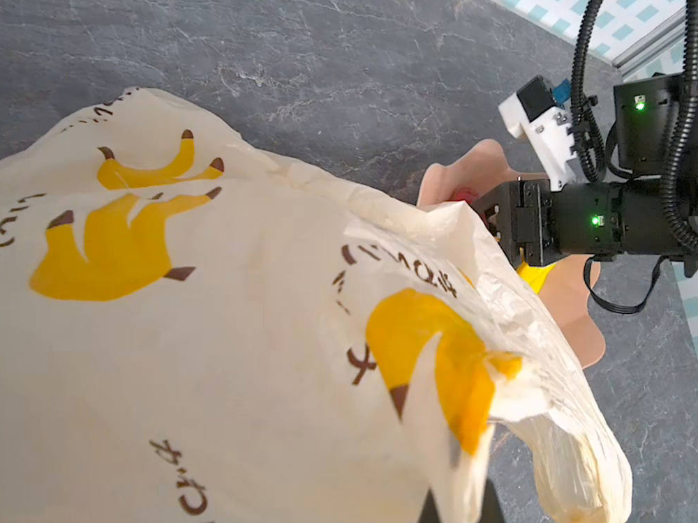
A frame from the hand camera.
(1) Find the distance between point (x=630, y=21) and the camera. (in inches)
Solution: Looks like 28.4in.
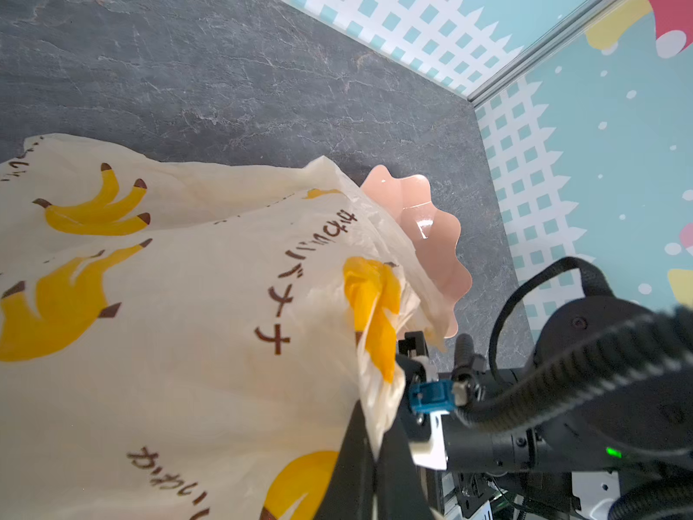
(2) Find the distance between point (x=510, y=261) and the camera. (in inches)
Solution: Looks like 27.2in.
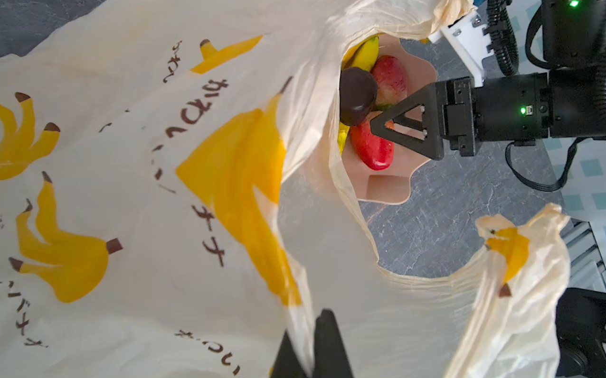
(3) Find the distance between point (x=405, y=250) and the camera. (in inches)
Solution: Looks like 17.5in.
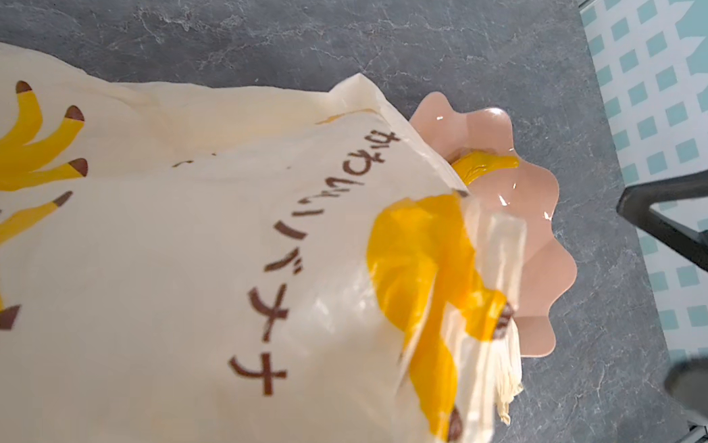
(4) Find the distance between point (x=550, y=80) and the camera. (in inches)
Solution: Looks like 26.0in.
